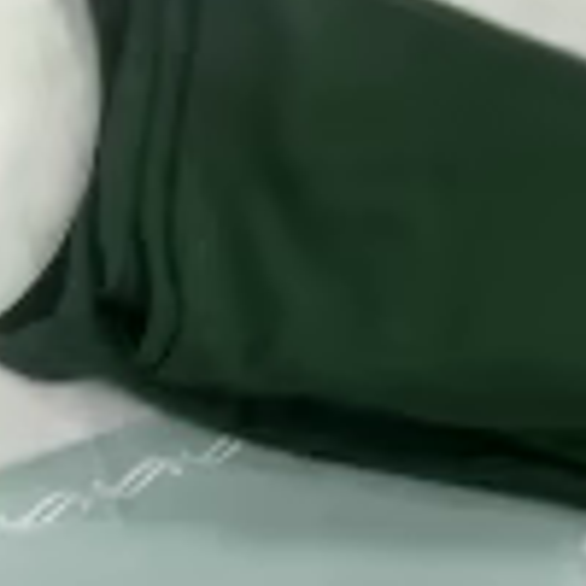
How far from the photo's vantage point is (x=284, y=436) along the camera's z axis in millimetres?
471

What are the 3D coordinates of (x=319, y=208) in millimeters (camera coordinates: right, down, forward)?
(9, -28, 481)

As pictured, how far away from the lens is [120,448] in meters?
0.458

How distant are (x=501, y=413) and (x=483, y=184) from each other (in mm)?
83

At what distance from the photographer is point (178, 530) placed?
1.514ft

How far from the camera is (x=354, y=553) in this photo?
1.605 ft

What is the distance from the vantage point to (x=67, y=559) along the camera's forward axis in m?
0.443

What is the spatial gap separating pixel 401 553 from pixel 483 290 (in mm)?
98

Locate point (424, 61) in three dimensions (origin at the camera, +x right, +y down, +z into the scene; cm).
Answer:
(4.7, -8.1, 51.2)

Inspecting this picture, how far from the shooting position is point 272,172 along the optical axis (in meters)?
0.477

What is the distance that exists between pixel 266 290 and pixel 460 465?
9.8 centimetres

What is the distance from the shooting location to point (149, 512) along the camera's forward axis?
45.8 centimetres

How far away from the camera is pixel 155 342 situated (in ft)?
1.464

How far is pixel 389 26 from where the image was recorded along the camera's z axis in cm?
50.8

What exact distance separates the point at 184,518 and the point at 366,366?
0.080m

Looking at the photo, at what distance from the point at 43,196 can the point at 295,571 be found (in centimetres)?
15.2

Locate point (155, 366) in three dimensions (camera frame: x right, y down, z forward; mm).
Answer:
(-44, 23, 450)
